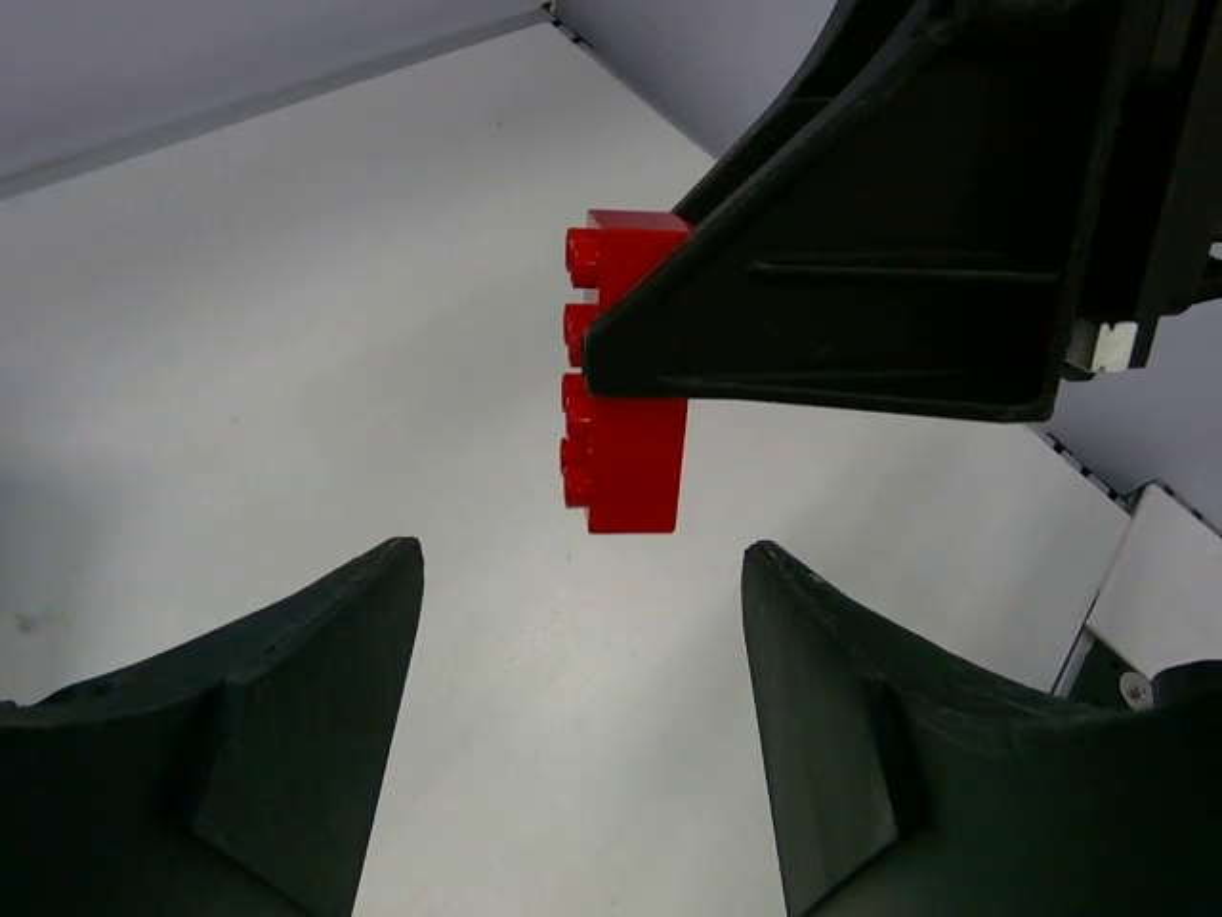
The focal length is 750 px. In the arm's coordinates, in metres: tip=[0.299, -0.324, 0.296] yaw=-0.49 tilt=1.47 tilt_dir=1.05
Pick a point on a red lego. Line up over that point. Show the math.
Red lego: pixel (621, 447)
Going straight down, the gripper lands at: (435, 795)
Error right in the image ≈ 0.006 m
Error up in the image ≈ 0.020 m
Image right, in the arm's axes = (cos(yaw), sin(yaw)) = (cos(-0.49), sin(-0.49)) = (0.882, -0.471)
Image up, in the arm's axes = (-sin(yaw), cos(yaw)) = (0.471, 0.882)
Move = error right × image right + error up × image up = 0.006 × (0.882, -0.471) + 0.020 × (0.471, 0.882) = (0.015, 0.015) m
Goal = tip + move = (0.299, -0.324) + (0.015, 0.015) = (0.314, -0.309) m
Distance to move = √(0.015² + 0.015²) = 0.021 m
Lined up before the move (within 0.02 m)? 0.021 ≥ 0.02, so no
